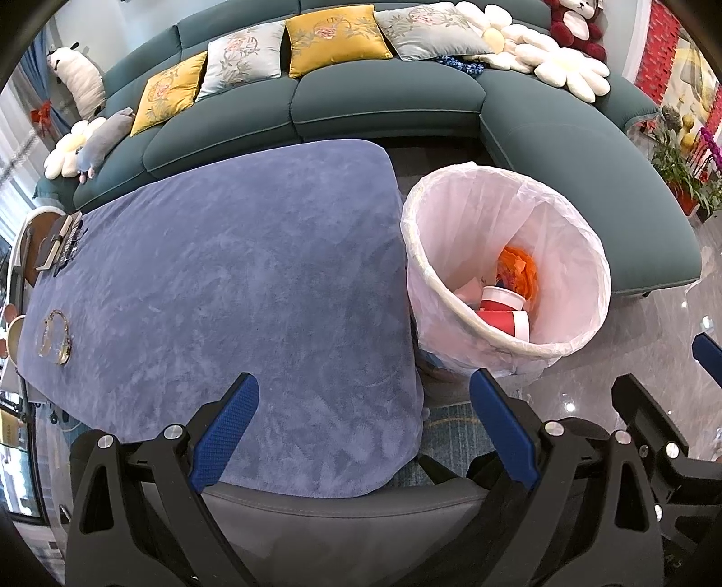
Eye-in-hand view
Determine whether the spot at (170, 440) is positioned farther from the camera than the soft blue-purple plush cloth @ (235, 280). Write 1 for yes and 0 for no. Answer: 0
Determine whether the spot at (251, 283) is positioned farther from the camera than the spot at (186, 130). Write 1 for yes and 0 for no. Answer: 0
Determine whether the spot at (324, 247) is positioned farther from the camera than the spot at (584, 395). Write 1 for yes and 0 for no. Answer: 0
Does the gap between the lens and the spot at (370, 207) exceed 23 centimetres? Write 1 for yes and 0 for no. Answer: 1
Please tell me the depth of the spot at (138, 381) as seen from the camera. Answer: 30.2 centimetres
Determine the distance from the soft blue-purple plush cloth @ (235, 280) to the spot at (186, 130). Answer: 94.8 centimetres
